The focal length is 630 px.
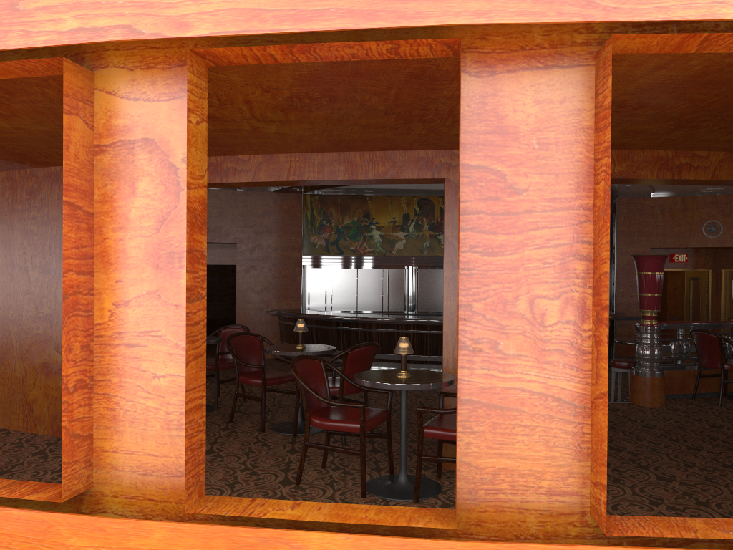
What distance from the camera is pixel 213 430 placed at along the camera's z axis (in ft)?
18.3

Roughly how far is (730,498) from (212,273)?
2383 cm

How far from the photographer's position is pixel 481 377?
201cm

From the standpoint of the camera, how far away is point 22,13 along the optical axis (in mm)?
2008

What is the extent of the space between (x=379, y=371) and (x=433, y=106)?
1.81 m

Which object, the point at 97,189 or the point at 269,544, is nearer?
the point at 269,544

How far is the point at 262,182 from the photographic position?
4722 millimetres

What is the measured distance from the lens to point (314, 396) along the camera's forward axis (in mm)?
3972

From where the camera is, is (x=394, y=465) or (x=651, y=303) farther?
(x=651, y=303)

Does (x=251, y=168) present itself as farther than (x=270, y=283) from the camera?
No

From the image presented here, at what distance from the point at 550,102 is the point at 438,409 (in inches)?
86.5

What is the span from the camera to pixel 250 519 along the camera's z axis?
2.11m

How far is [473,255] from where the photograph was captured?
201cm

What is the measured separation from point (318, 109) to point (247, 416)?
142 inches

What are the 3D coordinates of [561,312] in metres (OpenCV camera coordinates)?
(0.61, 0.09, 1.99)

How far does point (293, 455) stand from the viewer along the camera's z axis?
189 inches

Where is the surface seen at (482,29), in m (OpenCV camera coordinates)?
(0.36, -0.80, 2.00)

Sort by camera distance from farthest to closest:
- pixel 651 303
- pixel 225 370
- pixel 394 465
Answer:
pixel 225 370
pixel 651 303
pixel 394 465

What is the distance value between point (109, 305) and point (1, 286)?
13.4 feet

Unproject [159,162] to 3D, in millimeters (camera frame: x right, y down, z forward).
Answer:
(-704, -410, 2156)

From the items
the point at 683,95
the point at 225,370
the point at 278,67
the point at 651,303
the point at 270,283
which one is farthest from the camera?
the point at 270,283

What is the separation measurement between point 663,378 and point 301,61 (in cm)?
605

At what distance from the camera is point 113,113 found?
2.18m
